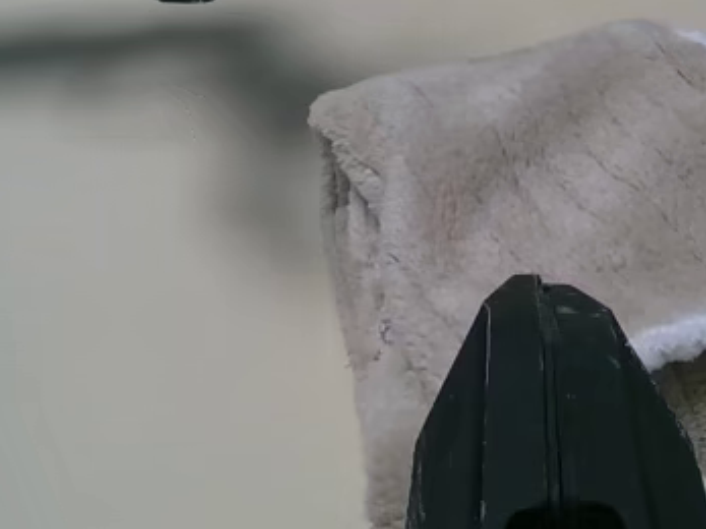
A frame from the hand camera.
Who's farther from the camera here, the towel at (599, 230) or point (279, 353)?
point (279, 353)

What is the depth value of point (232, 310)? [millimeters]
254 mm

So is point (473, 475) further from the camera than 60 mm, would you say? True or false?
true

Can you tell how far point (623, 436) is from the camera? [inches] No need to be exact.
3 in

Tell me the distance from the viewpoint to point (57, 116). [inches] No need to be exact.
13 in

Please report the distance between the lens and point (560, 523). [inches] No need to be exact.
3 in

